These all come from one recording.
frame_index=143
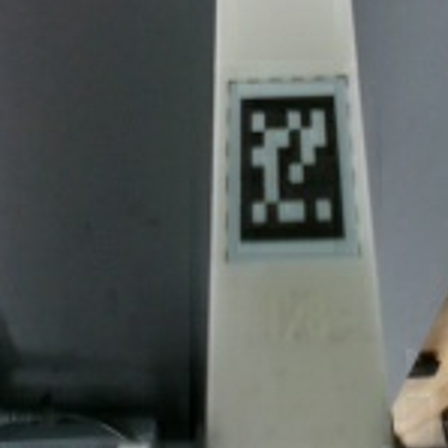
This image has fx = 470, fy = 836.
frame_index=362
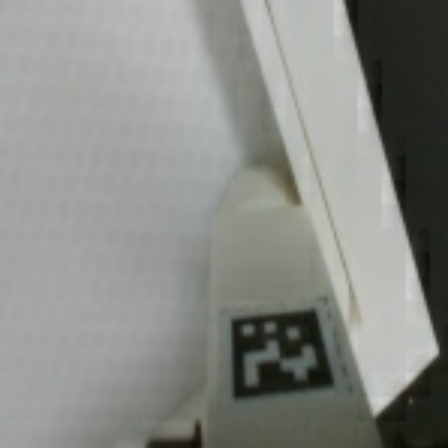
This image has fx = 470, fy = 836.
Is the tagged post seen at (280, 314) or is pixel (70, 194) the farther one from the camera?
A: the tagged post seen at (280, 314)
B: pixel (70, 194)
B

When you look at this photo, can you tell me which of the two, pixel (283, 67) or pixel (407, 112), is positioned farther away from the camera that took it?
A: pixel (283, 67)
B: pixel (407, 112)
B

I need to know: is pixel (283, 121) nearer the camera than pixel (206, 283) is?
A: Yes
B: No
A

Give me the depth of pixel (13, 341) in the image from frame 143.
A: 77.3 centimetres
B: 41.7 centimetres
B

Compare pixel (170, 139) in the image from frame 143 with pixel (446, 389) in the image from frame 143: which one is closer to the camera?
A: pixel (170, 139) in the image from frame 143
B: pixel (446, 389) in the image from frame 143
A

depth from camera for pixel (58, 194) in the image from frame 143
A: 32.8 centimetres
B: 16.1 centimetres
A

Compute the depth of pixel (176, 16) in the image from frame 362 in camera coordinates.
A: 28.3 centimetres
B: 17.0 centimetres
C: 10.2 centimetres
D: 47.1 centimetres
B

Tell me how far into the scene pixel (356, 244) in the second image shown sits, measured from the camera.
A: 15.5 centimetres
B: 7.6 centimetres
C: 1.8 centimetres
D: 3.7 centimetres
A

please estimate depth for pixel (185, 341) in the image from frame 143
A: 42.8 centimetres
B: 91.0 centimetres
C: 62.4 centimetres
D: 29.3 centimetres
A

